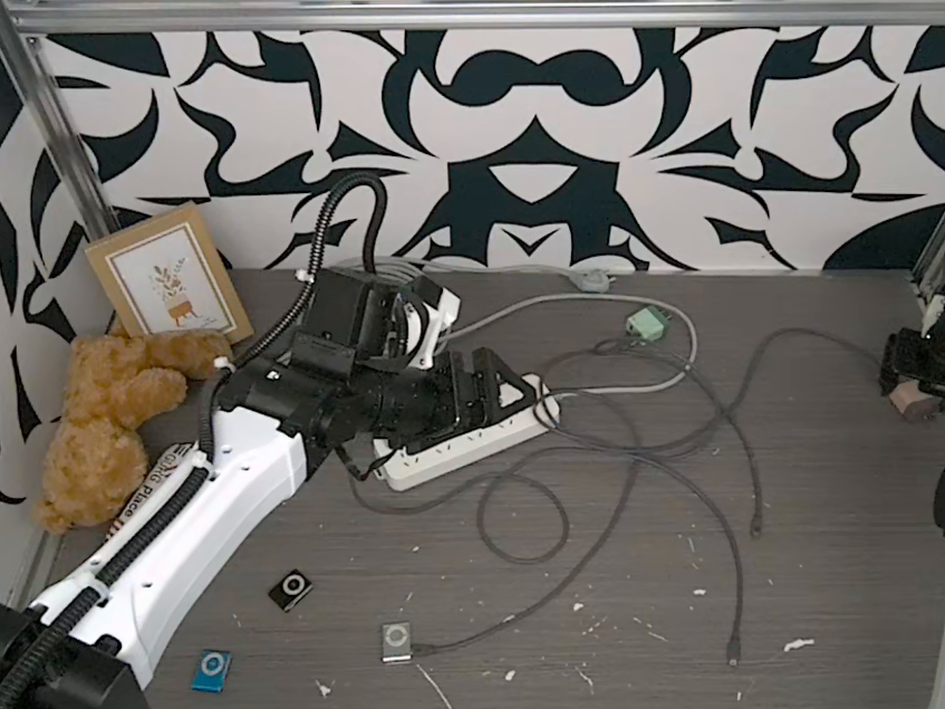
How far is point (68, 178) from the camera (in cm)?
109.4
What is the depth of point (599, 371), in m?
1.115
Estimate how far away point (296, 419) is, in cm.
56.3
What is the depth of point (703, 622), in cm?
91.4
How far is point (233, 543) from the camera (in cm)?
52.3
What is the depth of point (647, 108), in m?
1.063
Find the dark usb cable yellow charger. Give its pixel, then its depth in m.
(644, 454), 1.030 m
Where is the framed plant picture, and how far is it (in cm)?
(164, 275), 107.0 cm
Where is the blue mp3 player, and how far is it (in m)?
(212, 668), 0.867 m
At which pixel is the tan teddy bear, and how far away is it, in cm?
(117, 384), 98.8 cm
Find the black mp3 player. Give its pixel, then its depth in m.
(292, 587), 0.918 m
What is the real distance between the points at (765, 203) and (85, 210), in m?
0.929
